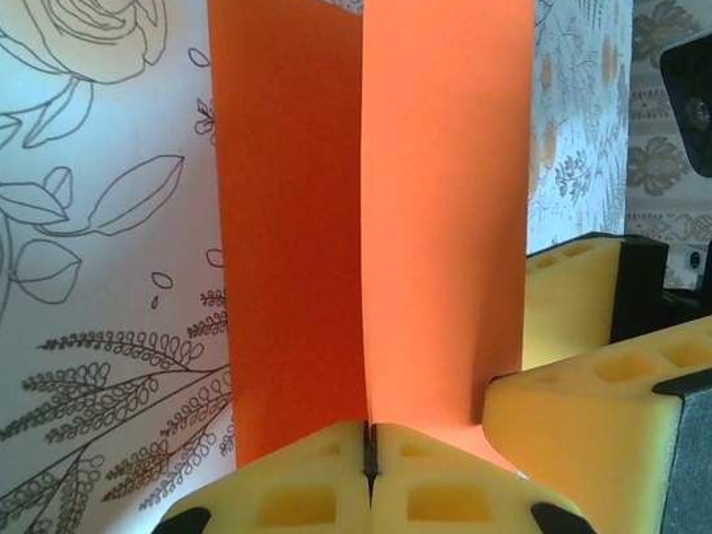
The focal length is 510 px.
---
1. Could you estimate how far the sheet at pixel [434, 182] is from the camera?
105 mm
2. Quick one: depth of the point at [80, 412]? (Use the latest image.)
80 mm
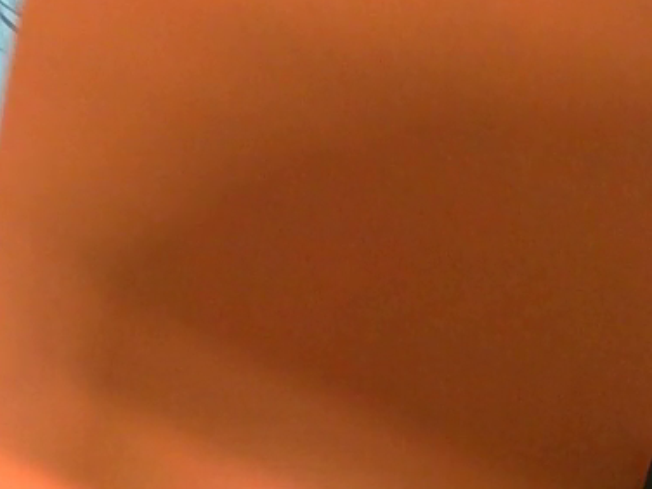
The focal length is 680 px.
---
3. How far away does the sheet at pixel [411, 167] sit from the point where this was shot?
100 mm
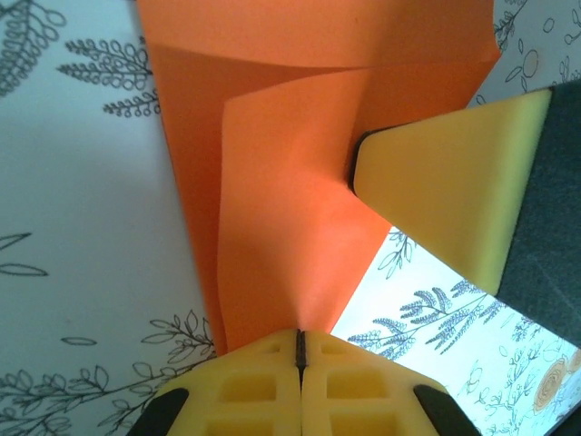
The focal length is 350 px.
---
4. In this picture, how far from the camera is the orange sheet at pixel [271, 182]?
77 mm
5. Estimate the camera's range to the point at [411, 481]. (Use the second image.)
104 mm
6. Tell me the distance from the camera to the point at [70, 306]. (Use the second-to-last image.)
112 mm
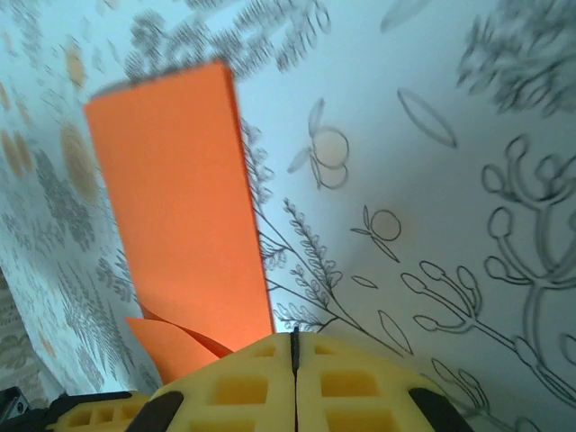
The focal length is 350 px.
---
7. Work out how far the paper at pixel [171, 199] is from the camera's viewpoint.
127 mm
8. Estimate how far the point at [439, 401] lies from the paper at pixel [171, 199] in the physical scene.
104 mm
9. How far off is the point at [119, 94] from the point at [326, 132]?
95 mm
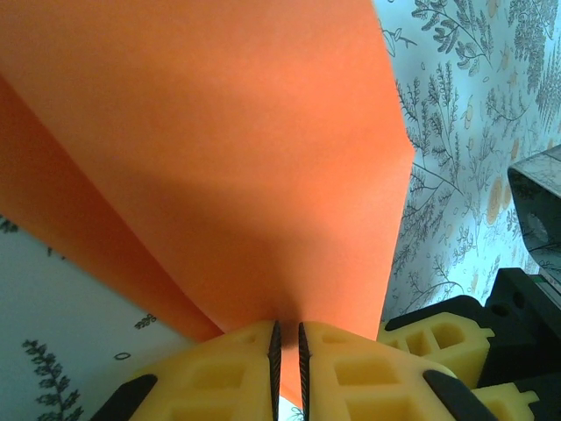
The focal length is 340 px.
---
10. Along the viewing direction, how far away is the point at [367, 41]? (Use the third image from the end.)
80 mm
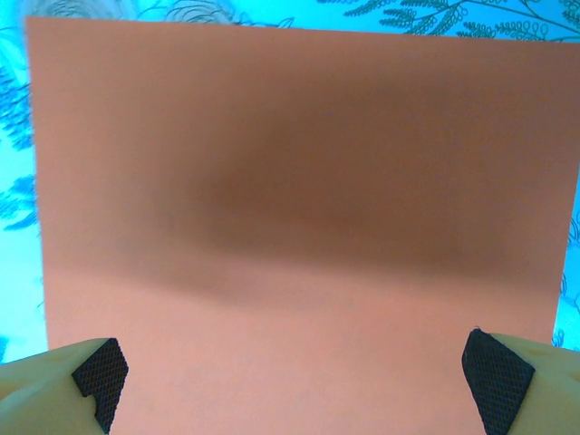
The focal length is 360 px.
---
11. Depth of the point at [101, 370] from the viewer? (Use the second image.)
112 mm
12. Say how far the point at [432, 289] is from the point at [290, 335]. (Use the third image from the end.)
36 mm
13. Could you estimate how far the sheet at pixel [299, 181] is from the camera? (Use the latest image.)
128 mm
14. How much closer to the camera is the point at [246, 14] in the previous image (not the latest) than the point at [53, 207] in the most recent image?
54 mm
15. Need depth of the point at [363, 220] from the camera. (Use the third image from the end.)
77 mm
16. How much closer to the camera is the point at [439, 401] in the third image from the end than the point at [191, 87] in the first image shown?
33 mm
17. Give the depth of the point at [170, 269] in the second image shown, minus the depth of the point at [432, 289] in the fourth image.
37 mm
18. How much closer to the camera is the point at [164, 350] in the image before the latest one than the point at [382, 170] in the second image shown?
21 mm
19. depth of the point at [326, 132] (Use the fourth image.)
76 mm
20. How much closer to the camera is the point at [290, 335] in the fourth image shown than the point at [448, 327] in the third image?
51 mm
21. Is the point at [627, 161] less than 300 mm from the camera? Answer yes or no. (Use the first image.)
no
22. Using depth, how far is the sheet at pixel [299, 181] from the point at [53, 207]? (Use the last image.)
91 mm
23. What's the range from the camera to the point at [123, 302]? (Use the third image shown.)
69 mm
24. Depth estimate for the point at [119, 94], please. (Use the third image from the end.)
131 mm
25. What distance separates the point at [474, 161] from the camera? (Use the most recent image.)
128 mm
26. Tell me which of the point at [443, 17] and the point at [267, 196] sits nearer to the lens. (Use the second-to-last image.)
the point at [267, 196]
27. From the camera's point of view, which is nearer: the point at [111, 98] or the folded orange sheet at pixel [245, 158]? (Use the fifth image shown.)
the point at [111, 98]
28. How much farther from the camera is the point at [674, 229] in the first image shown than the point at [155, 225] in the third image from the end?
439 mm
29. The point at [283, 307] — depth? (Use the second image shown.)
105 mm
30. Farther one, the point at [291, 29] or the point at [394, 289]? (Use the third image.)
the point at [394, 289]
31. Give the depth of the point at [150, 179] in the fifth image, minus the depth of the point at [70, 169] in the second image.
-43 mm
